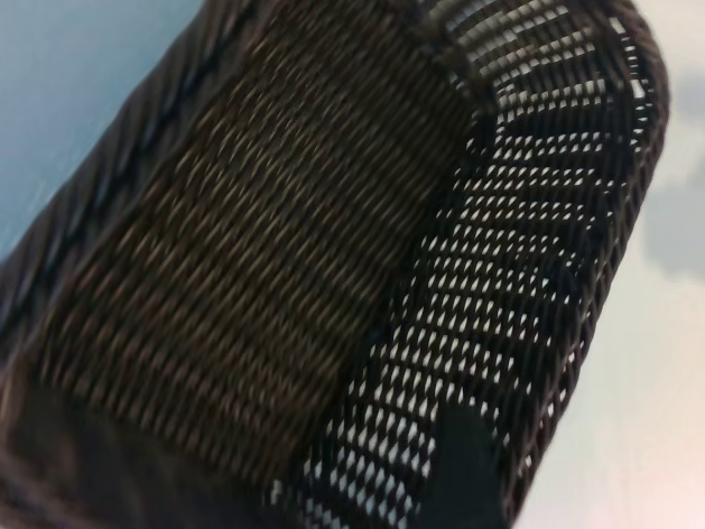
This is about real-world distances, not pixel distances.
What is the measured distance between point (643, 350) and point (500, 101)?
0.658ft

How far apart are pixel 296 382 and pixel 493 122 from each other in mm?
191

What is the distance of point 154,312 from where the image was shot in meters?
0.265

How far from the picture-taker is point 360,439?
0.963ft

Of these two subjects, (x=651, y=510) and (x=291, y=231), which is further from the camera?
(x=651, y=510)

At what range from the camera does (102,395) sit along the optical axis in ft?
0.841

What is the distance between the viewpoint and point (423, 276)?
12.68 inches

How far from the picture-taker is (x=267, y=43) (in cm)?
28.5

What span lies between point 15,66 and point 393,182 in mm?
189

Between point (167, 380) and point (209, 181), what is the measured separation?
0.094 meters

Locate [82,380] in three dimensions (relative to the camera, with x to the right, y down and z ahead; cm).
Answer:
(-11.5, 4.9, 25.1)

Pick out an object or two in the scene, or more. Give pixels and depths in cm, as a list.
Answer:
- basket (276,219): 29.4 cm

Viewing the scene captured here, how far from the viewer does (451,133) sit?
1.153 ft

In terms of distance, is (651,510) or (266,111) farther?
(651,510)

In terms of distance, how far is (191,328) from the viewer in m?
0.275

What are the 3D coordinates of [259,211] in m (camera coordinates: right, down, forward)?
(-0.046, -0.027, 0.289)

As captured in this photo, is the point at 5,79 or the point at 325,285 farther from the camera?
the point at 325,285

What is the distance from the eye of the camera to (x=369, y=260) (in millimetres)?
326
